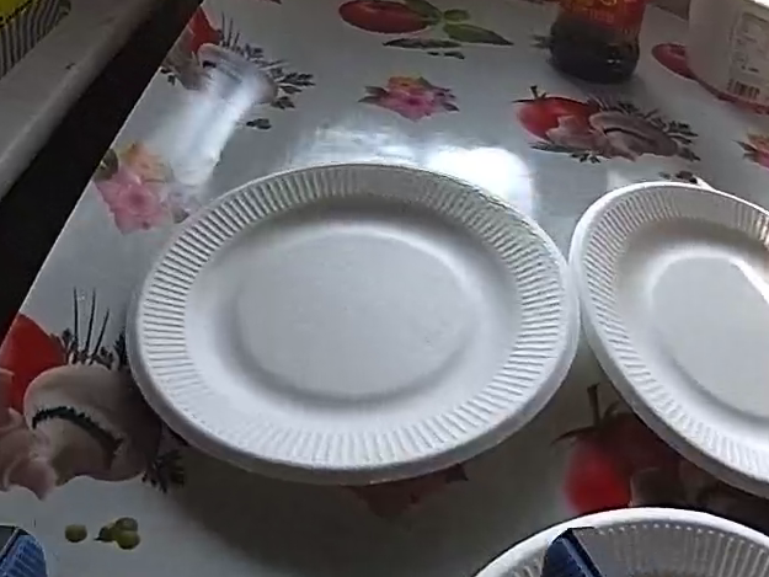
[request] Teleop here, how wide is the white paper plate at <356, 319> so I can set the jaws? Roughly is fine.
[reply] 17 centimetres
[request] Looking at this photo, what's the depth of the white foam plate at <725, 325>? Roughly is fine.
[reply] 30 centimetres
